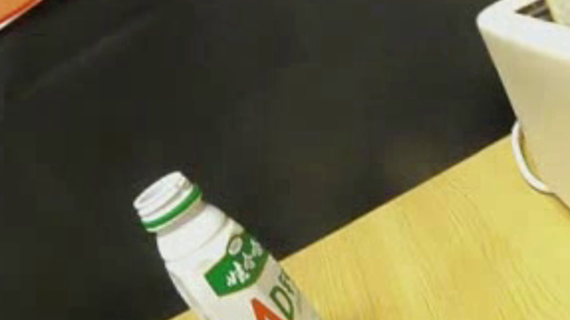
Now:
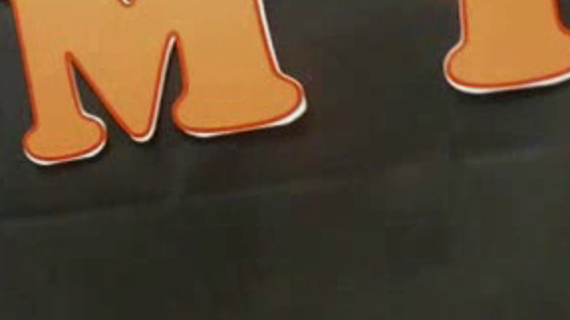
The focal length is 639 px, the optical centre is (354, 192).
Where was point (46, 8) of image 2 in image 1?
out of view
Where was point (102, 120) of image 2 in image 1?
out of view
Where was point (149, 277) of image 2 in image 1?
[14, 201]
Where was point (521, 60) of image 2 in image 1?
out of view
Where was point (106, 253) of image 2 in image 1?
out of view
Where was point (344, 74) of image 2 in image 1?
out of view
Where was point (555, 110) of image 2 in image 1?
out of view
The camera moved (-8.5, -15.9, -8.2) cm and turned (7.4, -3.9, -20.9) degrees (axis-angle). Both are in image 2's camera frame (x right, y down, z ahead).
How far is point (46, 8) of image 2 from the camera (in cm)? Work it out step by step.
Same point in image 1: out of view, so can't triangulate
Depth: about 67.6 cm
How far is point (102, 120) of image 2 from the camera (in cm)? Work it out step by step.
Same point in image 1: out of view, so can't triangulate
Depth: about 72.4 cm
